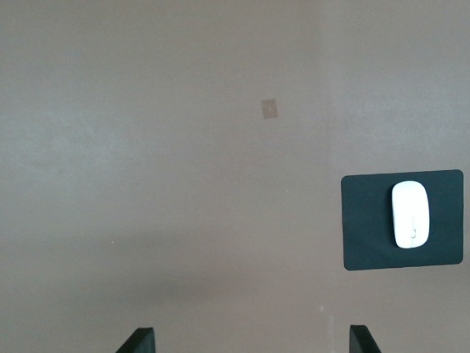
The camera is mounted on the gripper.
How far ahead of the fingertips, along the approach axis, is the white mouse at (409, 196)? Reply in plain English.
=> Along the gripper's pointing direction, the white mouse at (409, 196) lies ahead of the fingertips by 37.7 cm.
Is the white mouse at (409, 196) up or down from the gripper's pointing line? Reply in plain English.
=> To aim directly at the white mouse at (409, 196), the end effector must shift, in its own frame, up.
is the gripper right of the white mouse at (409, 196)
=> No
